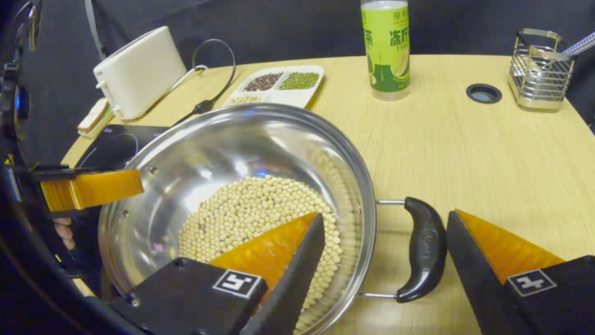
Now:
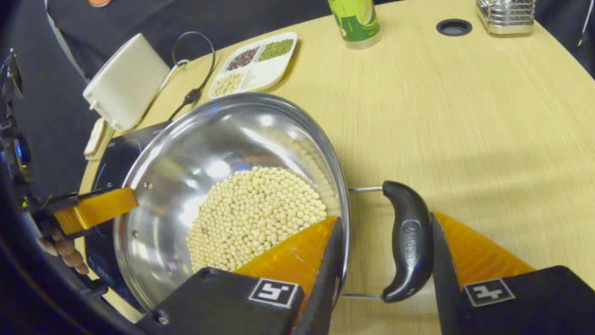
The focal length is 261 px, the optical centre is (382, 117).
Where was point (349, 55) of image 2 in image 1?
[374, 104]
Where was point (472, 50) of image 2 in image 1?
[499, 119]
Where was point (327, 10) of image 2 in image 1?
[362, 52]
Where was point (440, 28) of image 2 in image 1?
[469, 91]
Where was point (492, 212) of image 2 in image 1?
hidden
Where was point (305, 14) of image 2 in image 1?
[336, 50]
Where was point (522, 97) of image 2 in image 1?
[541, 176]
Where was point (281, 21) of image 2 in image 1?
[311, 51]
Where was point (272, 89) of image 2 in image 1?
hidden
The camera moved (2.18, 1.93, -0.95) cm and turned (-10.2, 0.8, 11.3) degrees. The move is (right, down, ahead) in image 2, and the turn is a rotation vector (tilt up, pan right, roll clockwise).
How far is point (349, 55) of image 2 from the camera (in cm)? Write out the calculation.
Match in image 1: (374, 104)
Lens distortion: too large to triangulate
Depth: about 37.8 cm
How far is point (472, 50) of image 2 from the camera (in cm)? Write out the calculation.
Match in image 1: (499, 119)
Lens distortion: too large to triangulate
Depth: about 32.6 cm
